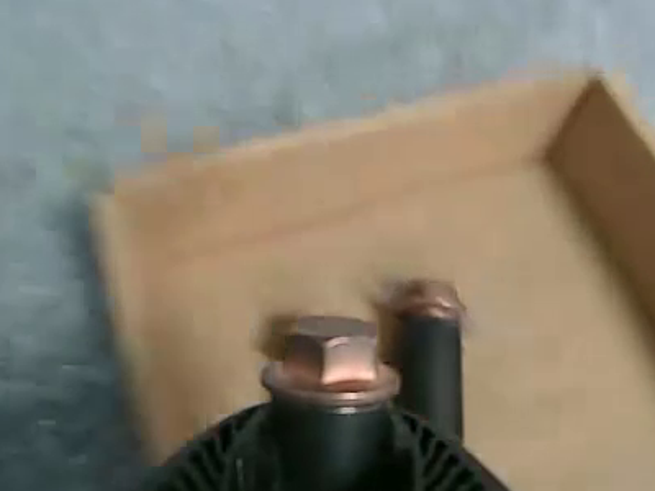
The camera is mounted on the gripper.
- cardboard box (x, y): (645,300)
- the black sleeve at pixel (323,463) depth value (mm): 107
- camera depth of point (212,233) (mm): 226
